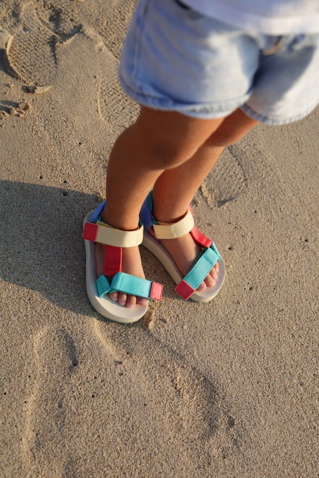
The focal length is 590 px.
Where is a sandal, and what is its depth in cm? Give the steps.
Location: (114, 269)
Edges: (95, 209), (130, 321)
Span in pixels = sqrt((130 - 95)^2 + (321 - 209)^2) = 117 px
True span ≈ 15.5 cm
Depth = focal length * true span / span in pixels = 590 * 15.5 / 117 = 78.2 cm
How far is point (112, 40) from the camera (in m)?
1.01
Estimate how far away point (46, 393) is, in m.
0.72
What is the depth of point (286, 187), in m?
0.96
